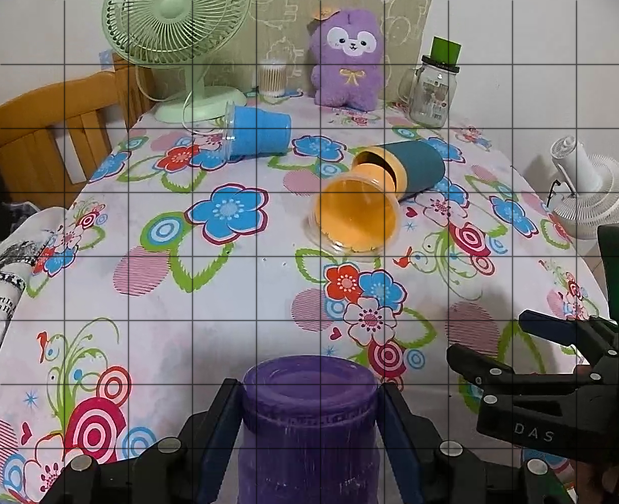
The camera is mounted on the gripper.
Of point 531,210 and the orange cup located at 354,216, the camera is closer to the orange cup located at 354,216.
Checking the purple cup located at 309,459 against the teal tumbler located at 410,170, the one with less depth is the purple cup.
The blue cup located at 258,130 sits 34.8 centimetres from the camera.
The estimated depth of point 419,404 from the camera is 18.3 centimetres.
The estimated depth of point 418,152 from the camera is 32.8 centimetres.
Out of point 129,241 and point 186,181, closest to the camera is point 129,241.
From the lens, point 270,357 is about 20.1 centimetres away.
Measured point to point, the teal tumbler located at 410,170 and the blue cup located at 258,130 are 17.8 centimetres apart.
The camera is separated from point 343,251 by 27.9 centimetres.
